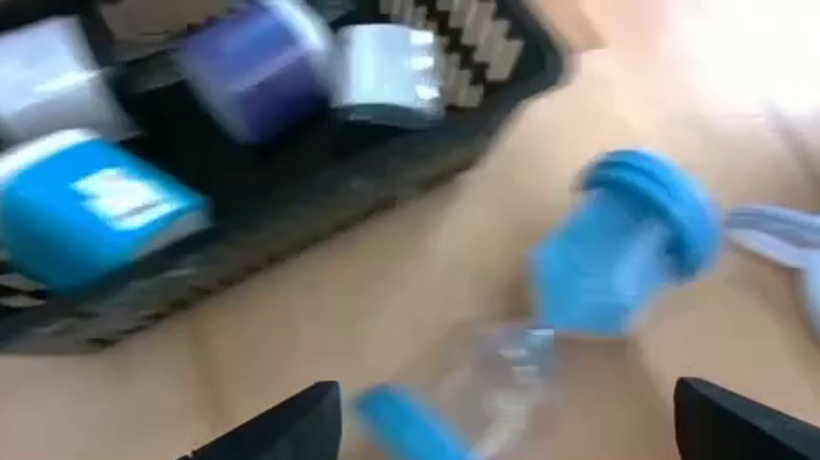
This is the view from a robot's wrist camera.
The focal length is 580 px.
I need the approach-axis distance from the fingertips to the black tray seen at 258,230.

0.03 meters

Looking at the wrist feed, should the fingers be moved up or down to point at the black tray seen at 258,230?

Up

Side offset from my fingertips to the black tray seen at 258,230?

0.06 meters left

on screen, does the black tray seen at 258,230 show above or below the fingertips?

Above

